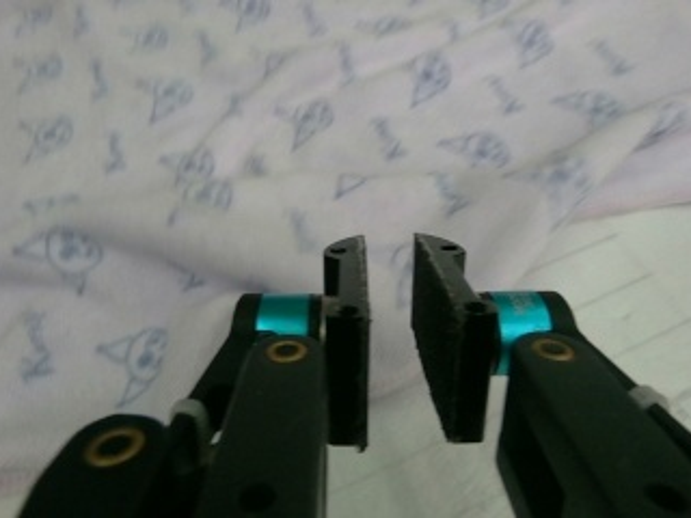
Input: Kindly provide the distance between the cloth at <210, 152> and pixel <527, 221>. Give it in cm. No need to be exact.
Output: 14 centimetres
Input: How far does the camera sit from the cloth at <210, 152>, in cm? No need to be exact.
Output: 21 centimetres
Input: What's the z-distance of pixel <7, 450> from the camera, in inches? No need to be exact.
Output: 6 inches
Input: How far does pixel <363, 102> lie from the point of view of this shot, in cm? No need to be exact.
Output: 22 centimetres
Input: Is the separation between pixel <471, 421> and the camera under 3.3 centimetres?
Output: no
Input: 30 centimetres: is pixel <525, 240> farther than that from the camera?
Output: no
